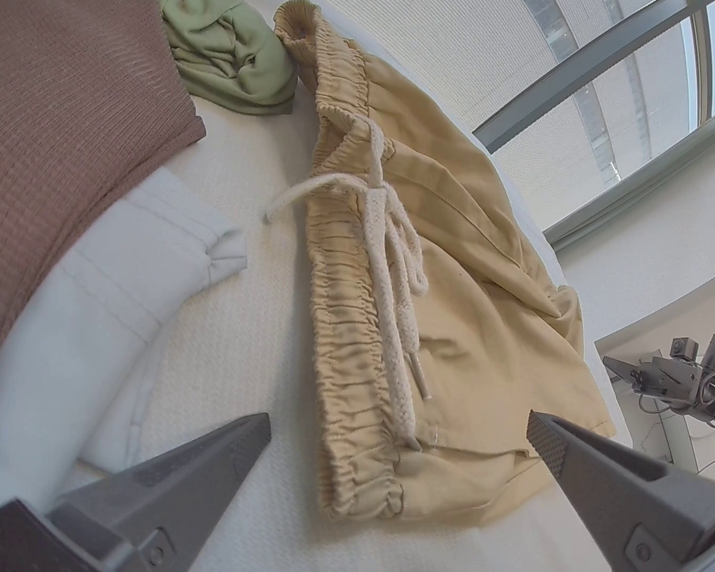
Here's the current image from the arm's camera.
> distance from camera to the point at (x=288, y=65)?
It's about 5.7 inches away.
> Quick sanity check: the point at (x=353, y=414) more than 2 inches out from the camera? (Y/N)
Y
> Where along the depth axis is the point at (x=503, y=102), counting from the camera?
43.1 inches, roughly.
